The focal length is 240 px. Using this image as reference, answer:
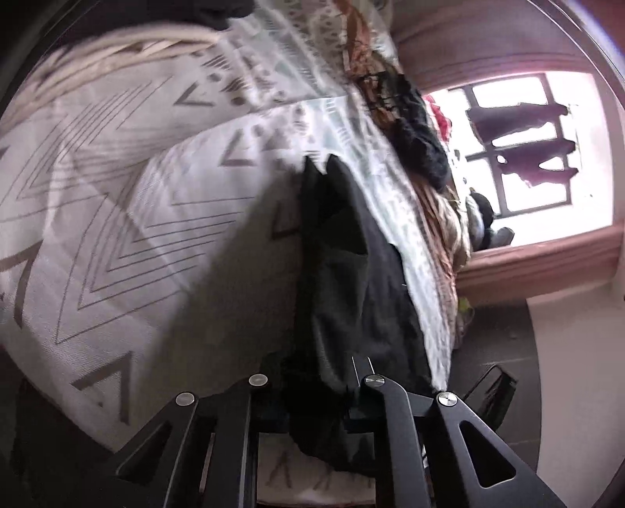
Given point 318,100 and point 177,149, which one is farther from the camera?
point 318,100

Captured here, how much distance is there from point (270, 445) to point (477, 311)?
2.425 metres

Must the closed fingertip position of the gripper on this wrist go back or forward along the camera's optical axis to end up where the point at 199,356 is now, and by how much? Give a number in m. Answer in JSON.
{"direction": "forward", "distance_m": 0.023}

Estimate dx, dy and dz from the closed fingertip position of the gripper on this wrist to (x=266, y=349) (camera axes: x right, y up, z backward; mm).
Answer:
(-42, -35, -75)

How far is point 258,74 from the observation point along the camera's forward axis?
0.841ft

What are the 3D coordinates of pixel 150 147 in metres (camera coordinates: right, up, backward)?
(-0.133, 0.101, -0.143)

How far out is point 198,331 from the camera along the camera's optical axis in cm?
15.7

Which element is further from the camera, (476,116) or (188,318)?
(476,116)

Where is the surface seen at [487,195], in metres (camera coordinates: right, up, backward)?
(1.968, 0.857, -2.086)

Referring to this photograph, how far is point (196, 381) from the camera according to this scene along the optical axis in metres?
0.148

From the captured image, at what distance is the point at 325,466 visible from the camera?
0.229 m

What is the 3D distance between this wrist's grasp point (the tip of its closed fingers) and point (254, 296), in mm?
91

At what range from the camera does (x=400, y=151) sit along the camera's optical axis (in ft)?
2.501

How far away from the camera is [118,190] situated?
0.116m

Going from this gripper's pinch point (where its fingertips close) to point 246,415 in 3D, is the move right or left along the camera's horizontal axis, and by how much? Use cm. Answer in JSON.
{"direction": "left", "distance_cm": 2.1}

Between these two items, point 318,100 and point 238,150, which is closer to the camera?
point 238,150

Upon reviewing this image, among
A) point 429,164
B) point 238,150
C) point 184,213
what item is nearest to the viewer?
point 184,213

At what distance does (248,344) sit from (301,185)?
0.627ft

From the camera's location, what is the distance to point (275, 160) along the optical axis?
24.9 centimetres

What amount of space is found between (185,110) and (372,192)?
427 mm

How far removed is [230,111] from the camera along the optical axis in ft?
0.687

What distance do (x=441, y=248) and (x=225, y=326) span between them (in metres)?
1.134

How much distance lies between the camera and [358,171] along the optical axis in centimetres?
47.6

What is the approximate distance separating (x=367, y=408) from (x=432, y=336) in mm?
810

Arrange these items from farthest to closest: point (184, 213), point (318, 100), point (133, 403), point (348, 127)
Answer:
point (348, 127), point (318, 100), point (184, 213), point (133, 403)

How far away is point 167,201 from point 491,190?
2.948m

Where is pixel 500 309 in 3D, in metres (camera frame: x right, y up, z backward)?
(1.818, -0.369, -1.789)
